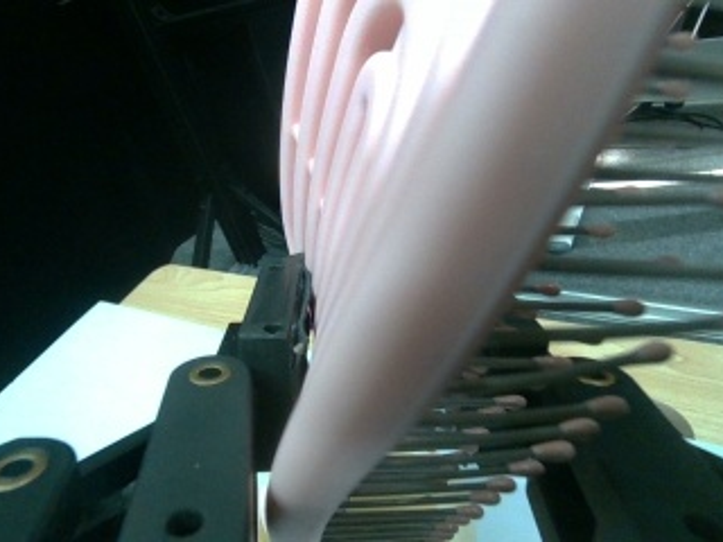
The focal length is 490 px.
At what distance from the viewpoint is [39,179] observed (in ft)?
3.381

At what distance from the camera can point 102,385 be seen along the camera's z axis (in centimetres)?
44.6

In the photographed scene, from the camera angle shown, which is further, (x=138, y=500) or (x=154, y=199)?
(x=154, y=199)

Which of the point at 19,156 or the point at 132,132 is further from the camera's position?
the point at 132,132

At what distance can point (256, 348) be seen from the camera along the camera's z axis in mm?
78

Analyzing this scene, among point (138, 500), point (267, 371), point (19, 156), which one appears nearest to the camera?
point (138, 500)

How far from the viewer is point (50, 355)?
499mm

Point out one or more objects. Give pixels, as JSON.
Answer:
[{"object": "brush", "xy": [432, 226]}]

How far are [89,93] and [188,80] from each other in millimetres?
296

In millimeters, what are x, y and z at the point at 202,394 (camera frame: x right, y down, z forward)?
(-22, 17, 67)

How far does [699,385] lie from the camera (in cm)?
35.0

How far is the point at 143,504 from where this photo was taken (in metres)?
0.050

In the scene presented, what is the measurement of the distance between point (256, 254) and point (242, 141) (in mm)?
370

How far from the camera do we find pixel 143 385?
0.434 m

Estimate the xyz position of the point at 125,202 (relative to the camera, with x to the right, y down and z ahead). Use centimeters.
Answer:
(-63.0, -18.4, 126.1)

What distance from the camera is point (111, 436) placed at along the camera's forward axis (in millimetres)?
395

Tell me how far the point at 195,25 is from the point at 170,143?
33.1cm

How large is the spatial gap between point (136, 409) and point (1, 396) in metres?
0.177
